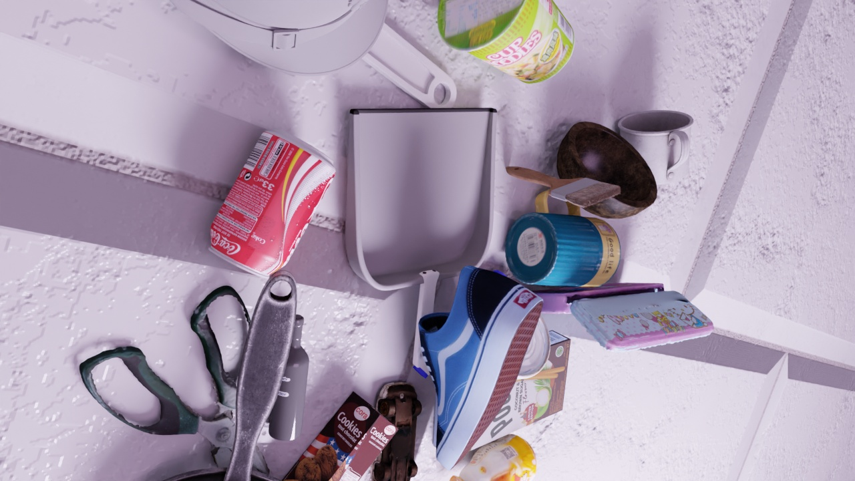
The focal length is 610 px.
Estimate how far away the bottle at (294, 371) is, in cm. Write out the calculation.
Endpoints: (299, 314), (282, 440)
Actual size ≈ 11.4 cm
Size in pixels = √((299 − 282)² + (440 − 314)²) = 127 px
Distance from the camera = focal length × actual size / size in pixels = 610 × 11.4 / 127 = 54.8 cm
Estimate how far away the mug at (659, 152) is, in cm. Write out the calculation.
Endpoints: (617, 123), (693, 123)
Actual size ≈ 9.1 cm
Size in pixels = 693 − 617 = 76 px
Distance from the camera = focal length × actual size / size in pixels = 610 × 9.1 / 76 = 73.0 cm
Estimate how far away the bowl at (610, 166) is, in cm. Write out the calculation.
Endpoints: (571, 126), (641, 211)
Actual size ≈ 12.4 cm
Size in pixels = √((641 − 571)² + (211 − 126)²) = 110 px
Distance from the camera = focal length × actual size / size in pixels = 610 × 12.4 / 110 = 68.8 cm
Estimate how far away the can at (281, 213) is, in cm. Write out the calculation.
Endpoints: (305, 143), (237, 267)
Actual size ≈ 11.0 cm
Size in pixels = √((305 − 237)² + (267 − 143)²) = 141 px
Distance from the camera = focal length × actual size / size in pixels = 610 × 11.0 / 141 = 47.6 cm
